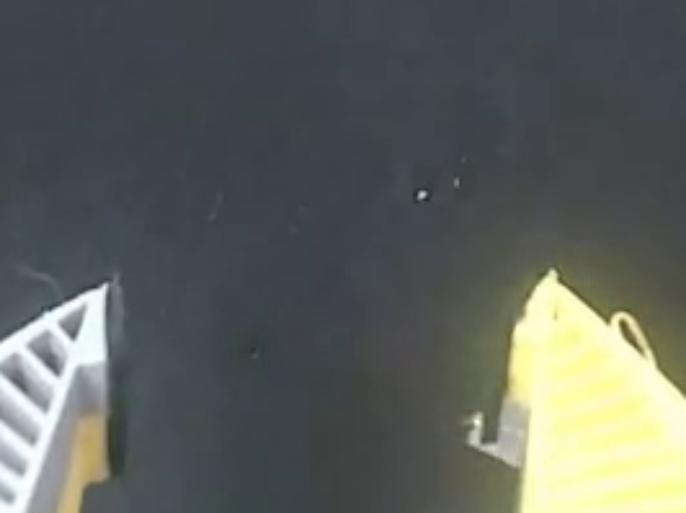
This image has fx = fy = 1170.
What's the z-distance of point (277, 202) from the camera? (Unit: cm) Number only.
24.8
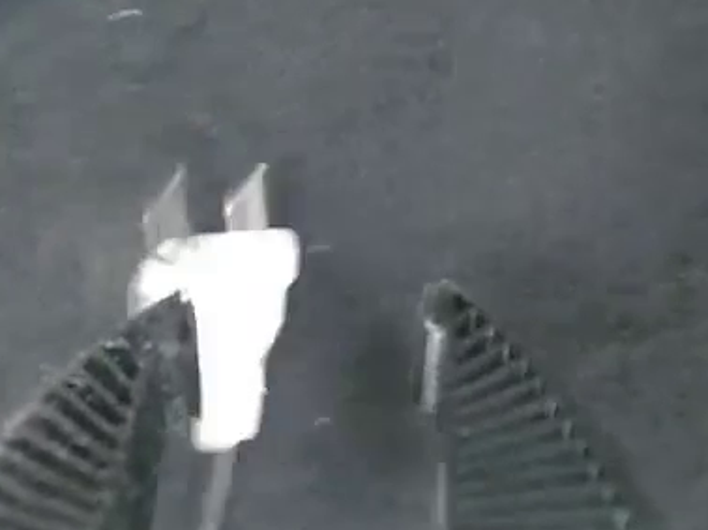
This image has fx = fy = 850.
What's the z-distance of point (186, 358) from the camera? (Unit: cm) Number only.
12.0
